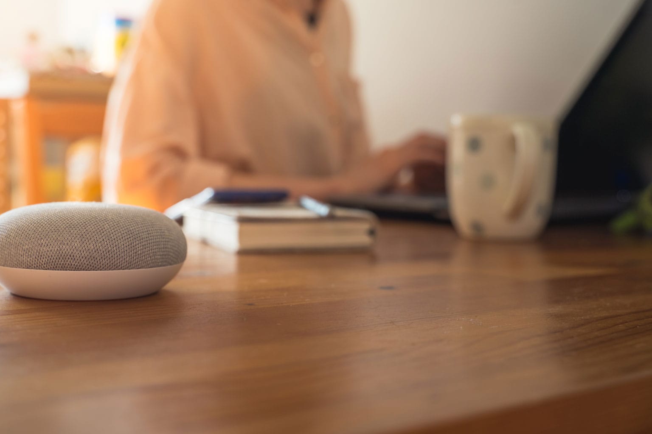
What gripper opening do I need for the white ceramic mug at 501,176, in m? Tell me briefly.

I'd put it at 0.087 meters.

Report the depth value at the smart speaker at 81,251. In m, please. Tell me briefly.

Looks like 0.457 meters.

